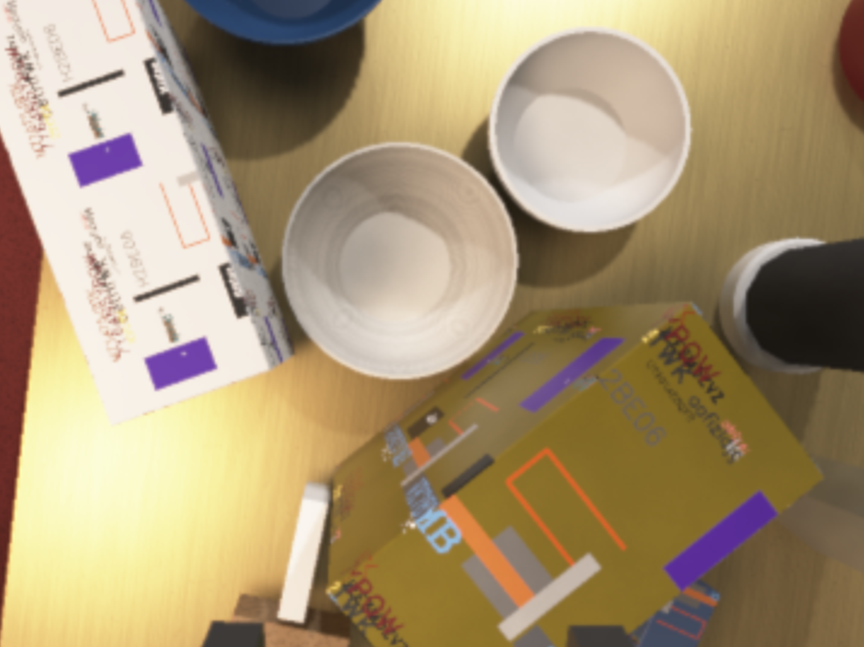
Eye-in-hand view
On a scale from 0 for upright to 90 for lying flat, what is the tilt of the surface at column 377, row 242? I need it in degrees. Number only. 90
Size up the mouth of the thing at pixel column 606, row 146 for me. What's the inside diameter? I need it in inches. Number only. 5
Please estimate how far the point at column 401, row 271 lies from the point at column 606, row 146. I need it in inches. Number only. 6
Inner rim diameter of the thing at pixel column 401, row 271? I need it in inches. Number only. 5
